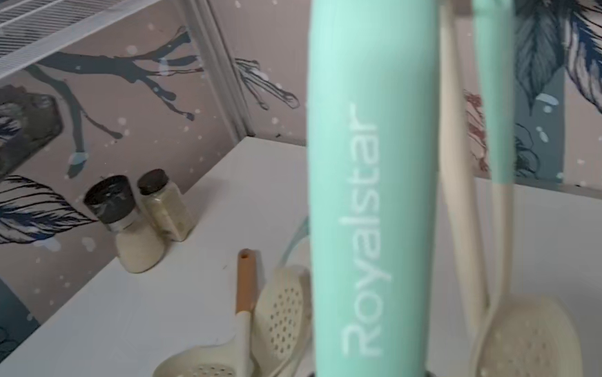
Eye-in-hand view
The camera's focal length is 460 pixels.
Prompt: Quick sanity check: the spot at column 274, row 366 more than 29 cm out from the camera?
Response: Yep.

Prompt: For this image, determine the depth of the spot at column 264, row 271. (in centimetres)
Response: 67.4

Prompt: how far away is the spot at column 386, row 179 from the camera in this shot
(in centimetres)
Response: 6.4

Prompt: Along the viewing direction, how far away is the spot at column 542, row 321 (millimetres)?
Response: 334

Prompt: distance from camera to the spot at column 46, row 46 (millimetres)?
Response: 626

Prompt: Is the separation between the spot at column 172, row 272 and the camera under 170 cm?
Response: Yep.

